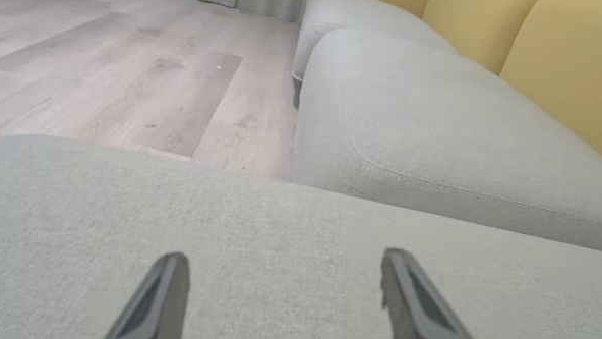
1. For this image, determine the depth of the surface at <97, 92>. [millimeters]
Around 1597 millimeters.
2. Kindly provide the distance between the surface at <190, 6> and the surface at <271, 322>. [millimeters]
That's roughly 3343 millimeters.
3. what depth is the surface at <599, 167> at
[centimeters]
Depth: 87.0 centimeters.
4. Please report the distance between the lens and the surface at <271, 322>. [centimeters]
28.3 centimeters or so.
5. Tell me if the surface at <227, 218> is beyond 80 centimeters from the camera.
No
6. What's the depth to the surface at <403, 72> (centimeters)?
113.2 centimeters, roughly.
